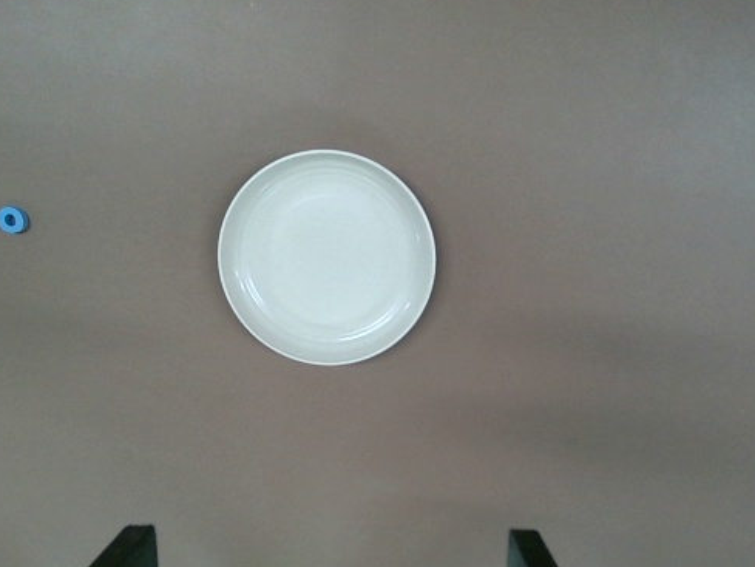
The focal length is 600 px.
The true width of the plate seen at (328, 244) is 19.8 cm.
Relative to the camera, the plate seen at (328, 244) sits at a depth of 56.1 cm.
